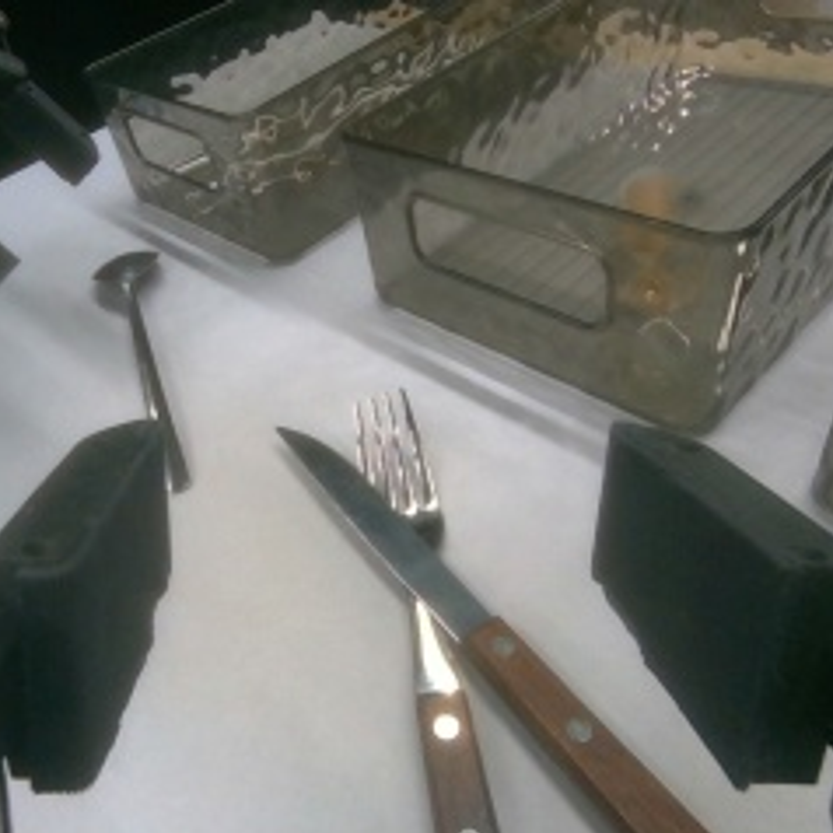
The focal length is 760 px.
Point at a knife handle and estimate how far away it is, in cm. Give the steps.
Pixel: (579, 754)
Endpoints: (557, 766), (600, 724)
Span in pixels = sqrt((600 - 557)**2 + (766 - 724)**2) = 60 px
Physical span ~ 1.4 cm
Depth = focal length * physical span / span in pixels = 760 * 1.4 / 60 = 17.7 cm
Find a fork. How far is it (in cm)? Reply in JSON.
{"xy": [393, 467], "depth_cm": 26.4}
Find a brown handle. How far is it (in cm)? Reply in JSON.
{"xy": [460, 806], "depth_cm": 17.3}
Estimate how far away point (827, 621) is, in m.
0.068
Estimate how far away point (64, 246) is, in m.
0.435
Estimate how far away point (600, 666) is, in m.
0.200
